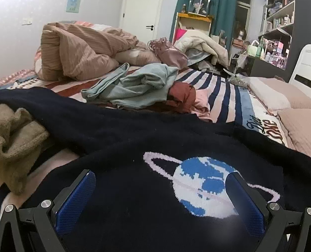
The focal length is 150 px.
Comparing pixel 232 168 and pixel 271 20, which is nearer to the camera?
pixel 232 168

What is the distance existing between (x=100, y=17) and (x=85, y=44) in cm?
266.9

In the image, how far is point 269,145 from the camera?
29.5 cm

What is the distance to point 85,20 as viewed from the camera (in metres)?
2.12

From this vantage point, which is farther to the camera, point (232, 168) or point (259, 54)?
point (259, 54)

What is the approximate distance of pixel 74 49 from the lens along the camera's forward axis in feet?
1.69

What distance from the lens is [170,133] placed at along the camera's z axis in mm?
326

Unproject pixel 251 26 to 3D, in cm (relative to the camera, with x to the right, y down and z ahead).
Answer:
(176.2, -188.1, 200.5)

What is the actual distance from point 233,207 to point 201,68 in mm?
1779

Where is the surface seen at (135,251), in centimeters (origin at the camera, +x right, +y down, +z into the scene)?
(-2.5, 14.6, 13.5)

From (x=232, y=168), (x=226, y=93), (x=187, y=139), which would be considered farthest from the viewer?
(x=226, y=93)

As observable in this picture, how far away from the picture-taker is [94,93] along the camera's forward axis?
43.9 cm

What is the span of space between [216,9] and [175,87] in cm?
272.7

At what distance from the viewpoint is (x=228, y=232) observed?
0.15 metres

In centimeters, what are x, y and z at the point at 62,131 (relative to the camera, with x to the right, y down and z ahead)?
(-16.5, 0.9, 23.8)

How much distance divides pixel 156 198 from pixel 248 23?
126.51 inches

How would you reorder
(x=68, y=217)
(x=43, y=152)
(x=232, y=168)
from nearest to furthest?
(x=68, y=217), (x=43, y=152), (x=232, y=168)

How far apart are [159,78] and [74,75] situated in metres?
0.41

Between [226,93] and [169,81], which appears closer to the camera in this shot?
[169,81]

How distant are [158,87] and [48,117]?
0.905ft

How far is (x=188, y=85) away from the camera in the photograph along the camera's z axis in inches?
18.98

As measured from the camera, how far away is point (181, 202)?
20.0 cm

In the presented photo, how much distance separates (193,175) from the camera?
0.25 m
